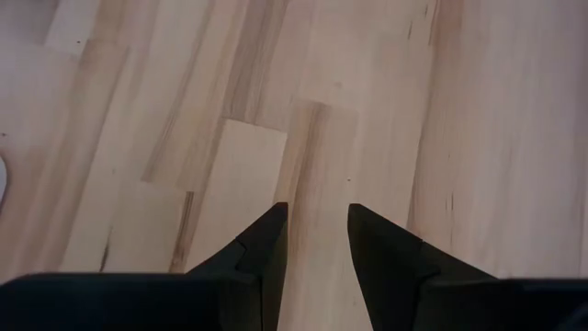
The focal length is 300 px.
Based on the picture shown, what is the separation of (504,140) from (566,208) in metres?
0.070

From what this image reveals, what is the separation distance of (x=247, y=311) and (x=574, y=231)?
278mm

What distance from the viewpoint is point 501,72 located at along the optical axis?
0.746 ft

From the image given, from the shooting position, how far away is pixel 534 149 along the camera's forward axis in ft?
0.735

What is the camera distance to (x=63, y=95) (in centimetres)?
18.1

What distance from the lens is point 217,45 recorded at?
199 millimetres

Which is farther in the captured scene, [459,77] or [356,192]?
[459,77]

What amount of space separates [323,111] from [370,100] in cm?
3.5

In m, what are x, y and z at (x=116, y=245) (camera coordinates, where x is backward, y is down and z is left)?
(-0.177, 0.046, 0.108)

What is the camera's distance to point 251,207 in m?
0.190

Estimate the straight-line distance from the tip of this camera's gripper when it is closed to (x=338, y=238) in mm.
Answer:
92

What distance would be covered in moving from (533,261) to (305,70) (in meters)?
0.214

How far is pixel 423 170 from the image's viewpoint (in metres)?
0.209

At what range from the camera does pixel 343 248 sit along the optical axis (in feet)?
0.642

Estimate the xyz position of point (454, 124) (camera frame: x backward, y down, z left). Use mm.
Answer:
(-217, -32, -116)

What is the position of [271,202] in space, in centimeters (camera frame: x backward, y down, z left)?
(-19.2, 2.2, 1.6)

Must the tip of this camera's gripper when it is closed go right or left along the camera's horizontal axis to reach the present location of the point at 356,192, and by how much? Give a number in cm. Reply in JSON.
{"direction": "right", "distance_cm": 3.1}

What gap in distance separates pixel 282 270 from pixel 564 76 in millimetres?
282

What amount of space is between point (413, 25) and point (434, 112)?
0.068 meters

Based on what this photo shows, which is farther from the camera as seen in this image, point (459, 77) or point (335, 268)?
point (459, 77)

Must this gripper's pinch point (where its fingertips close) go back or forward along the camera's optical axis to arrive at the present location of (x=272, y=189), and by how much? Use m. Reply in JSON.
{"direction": "forward", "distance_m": 0.084}

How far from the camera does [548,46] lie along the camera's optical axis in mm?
236

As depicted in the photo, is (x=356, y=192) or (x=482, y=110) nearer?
(x=356, y=192)

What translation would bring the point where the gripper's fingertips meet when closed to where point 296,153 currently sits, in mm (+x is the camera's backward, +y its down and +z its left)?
(-89, -29, 10)

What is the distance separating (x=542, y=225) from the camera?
0.218 metres
